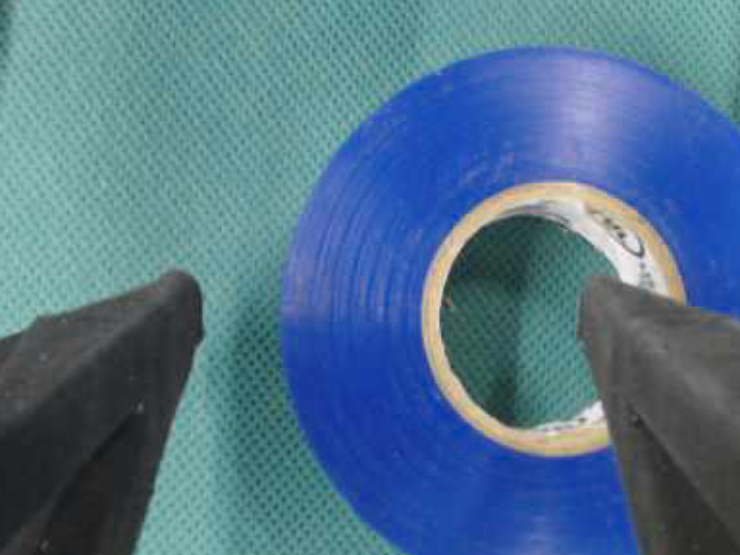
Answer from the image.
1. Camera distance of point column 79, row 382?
118 millimeters
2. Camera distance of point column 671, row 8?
193 millimeters
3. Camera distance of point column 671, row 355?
121 millimeters
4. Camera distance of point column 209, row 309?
184 millimeters
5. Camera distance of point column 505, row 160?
170 millimeters
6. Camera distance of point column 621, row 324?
140 millimeters
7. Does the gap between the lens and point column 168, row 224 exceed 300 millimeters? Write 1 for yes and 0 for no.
0
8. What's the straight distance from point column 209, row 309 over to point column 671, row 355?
82 millimeters
